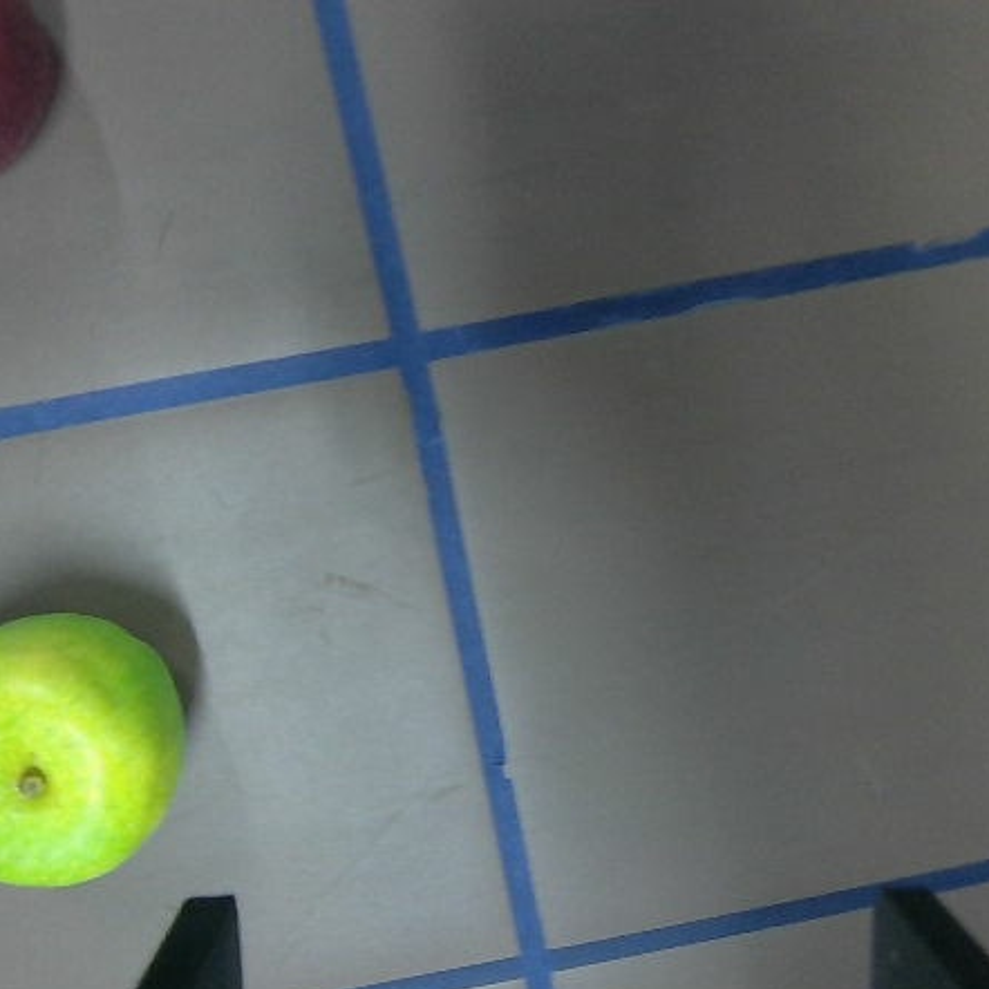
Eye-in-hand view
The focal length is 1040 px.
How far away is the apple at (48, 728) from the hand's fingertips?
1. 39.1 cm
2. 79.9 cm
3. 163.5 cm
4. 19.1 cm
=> 4
